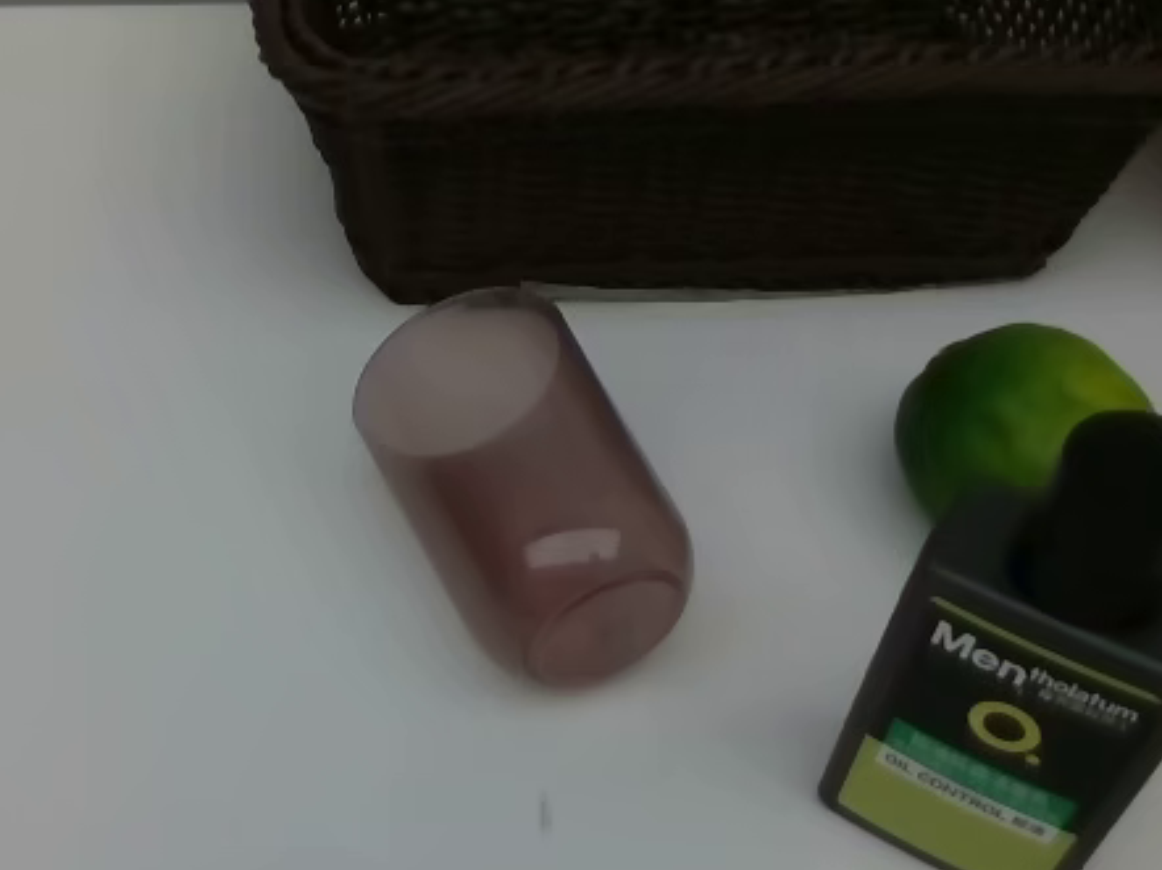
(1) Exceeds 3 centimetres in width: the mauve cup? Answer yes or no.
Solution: yes
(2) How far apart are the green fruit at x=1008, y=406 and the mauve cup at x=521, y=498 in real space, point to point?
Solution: roughly 14.2 centimetres
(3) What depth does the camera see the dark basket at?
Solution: roughly 48.7 centimetres
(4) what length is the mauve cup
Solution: roughly 11.3 centimetres
